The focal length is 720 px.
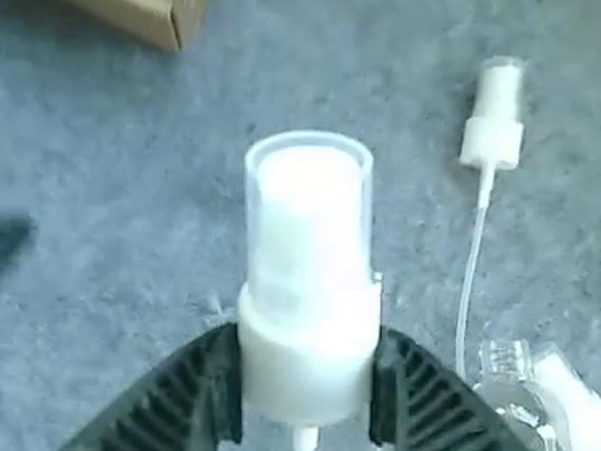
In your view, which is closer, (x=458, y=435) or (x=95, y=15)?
(x=458, y=435)

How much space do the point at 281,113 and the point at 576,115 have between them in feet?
0.397

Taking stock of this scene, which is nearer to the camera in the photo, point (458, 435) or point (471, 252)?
point (458, 435)

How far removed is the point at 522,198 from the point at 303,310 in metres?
0.198

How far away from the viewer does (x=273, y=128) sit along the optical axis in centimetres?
28.3

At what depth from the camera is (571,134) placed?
293 millimetres

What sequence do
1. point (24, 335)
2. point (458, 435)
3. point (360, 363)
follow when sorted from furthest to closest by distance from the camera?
point (24, 335), point (360, 363), point (458, 435)

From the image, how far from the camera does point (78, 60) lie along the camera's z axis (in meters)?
0.280

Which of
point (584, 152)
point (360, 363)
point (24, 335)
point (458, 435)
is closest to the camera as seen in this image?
point (458, 435)

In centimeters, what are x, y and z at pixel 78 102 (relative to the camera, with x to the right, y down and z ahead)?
(-8.4, -4.7, 27.8)

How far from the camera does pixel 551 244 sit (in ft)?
0.943

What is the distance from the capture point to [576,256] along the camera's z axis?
11.33 inches

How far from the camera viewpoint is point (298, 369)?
118 millimetres

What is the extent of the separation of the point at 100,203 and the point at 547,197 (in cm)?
17.5

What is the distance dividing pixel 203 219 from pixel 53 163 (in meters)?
0.059

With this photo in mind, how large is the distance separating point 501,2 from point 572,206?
0.089 meters

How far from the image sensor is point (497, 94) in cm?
27.5

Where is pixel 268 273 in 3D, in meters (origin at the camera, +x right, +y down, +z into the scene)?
(-0.005, 0.007, 0.113)

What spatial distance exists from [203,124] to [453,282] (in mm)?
115

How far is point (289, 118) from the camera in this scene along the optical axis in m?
0.284

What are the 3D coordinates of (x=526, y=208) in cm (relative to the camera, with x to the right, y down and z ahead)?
(9.1, -0.7, 28.8)

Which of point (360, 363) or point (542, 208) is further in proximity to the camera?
point (542, 208)

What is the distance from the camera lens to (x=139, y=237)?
0.904 feet
